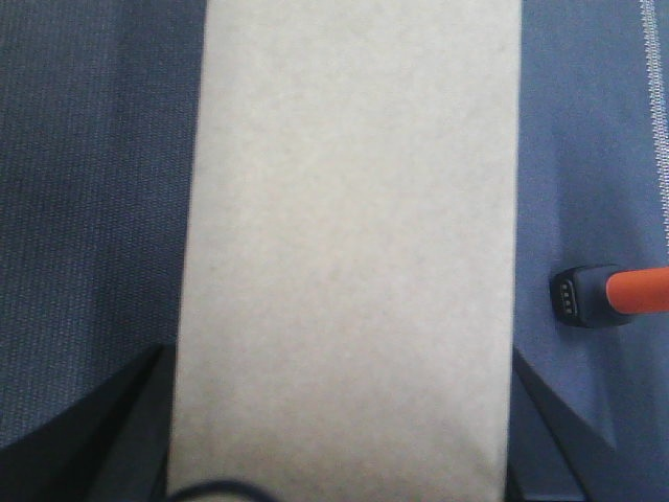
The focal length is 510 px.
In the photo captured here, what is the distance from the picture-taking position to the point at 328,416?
70 mm

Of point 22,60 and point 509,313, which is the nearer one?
point 509,313

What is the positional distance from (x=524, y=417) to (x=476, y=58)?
0.055m

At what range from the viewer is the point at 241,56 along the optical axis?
0.077m

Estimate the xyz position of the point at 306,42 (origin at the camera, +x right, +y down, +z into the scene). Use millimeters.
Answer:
(-3, -28, 77)

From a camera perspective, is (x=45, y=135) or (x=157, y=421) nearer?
(x=157, y=421)

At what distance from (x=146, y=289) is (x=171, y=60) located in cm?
10.0

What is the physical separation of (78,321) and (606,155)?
36.3 cm

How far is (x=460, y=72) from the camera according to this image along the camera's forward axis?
3.05 inches

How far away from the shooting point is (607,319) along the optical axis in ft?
1.250

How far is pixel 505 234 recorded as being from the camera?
0.249 ft

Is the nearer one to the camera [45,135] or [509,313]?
[509,313]

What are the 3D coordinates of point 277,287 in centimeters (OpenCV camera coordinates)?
(-0.7, 0.8, 7.3)

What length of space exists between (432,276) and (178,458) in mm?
43

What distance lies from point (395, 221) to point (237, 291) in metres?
0.025

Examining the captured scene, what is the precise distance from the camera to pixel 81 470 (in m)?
0.067

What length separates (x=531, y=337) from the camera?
0.379m

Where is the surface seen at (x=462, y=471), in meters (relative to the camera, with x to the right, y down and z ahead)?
(0.018, 0.032, 0.070)

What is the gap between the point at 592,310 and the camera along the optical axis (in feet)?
0.968

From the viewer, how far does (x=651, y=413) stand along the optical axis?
1.234 feet
